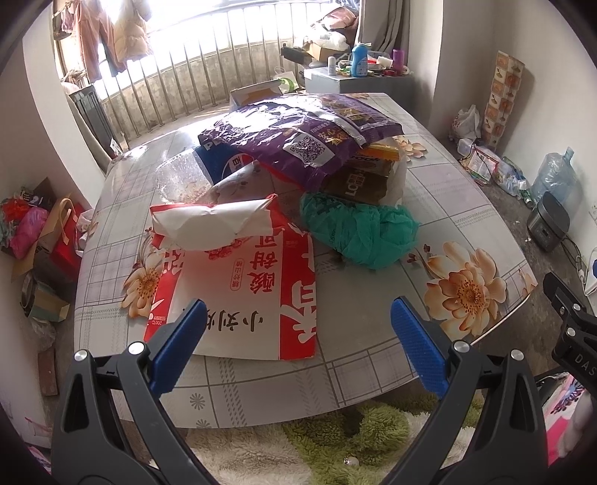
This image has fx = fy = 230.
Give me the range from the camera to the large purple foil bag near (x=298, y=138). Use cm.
It's roughly 18 cm from the lens.
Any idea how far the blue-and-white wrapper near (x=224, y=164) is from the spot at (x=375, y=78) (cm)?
Just about 108 cm.
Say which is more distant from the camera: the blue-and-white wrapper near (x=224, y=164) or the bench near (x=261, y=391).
That would be the blue-and-white wrapper.
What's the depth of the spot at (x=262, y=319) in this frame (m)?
The depth is 0.18 m.
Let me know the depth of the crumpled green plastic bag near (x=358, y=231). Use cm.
Depth: 19 cm.
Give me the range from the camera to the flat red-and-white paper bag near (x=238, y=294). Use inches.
About 8 in.
